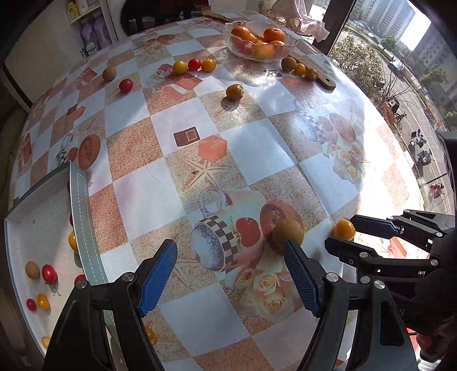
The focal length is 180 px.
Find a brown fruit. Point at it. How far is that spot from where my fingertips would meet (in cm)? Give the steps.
Where the fingertips would meet: pixel (229, 240), depth ≈ 13.1 cm
Brown fruit: pixel (287, 233), depth ≈ 13.7 cm
Forward = object depth - fingertip depth = 13.7 - 13.1 = 0.6 cm
Right of the fingertips ≈ 4.7 cm
Down from the fingertips ≈ -0.4 cm
Straight-line distance = √(forward² + right² + down²) = √(0.6² + 4.7² + (-0.4)²) = 4.8 cm
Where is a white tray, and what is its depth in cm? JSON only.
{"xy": [83, 217], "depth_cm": 12.8}
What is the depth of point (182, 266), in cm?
14.2
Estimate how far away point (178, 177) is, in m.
0.165
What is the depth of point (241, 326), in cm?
12.9
